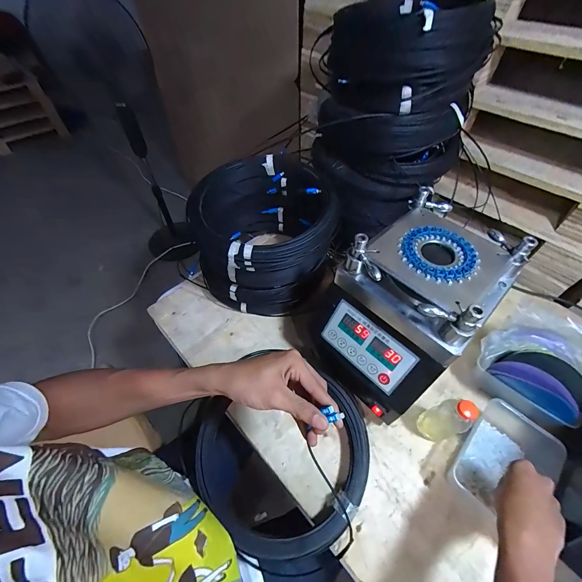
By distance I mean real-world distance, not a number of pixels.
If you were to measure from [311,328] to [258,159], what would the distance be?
1.387ft

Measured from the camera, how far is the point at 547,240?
772 millimetres

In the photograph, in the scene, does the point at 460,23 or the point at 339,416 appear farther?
the point at 460,23

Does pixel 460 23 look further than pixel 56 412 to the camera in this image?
Yes

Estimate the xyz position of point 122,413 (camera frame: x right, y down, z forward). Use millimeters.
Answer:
(-213, 154, 355)

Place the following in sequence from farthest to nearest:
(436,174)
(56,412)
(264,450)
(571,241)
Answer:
(571,241) > (436,174) > (264,450) > (56,412)

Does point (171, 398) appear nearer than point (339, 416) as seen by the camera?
No

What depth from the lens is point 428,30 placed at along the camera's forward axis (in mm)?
481

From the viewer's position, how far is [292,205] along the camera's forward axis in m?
0.772

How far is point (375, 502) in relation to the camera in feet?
1.536

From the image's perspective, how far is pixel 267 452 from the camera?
51.0cm

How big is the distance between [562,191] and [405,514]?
0.809m

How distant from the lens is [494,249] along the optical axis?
444 mm

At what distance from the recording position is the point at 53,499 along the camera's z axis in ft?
0.697

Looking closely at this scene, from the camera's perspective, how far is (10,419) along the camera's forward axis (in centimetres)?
26.2

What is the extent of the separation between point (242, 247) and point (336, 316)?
8.39 inches

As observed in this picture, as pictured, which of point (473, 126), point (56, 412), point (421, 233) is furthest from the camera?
point (473, 126)

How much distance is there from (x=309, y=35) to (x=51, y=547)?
1.389 m

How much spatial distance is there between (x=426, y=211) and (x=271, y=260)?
0.295m

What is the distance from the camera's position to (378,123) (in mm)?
578

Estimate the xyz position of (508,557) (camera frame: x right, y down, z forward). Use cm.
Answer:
(23.0, 28.2, 29.8)

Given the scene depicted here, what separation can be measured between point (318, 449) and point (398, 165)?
606 mm

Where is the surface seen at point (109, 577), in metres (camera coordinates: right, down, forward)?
(-0.135, 0.213, 0.209)
